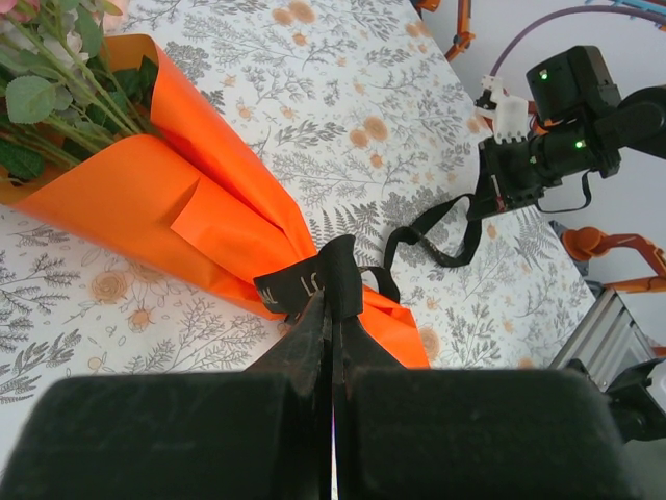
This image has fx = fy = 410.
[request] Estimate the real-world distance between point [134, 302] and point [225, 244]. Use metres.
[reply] Estimated: 0.109 metres.
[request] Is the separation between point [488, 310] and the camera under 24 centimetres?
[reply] nope
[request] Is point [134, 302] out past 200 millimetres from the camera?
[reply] yep
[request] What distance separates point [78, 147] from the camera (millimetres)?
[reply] About 352 millimetres from the camera.
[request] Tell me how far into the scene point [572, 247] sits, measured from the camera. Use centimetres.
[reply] Its depth is about 76.9 centimetres.
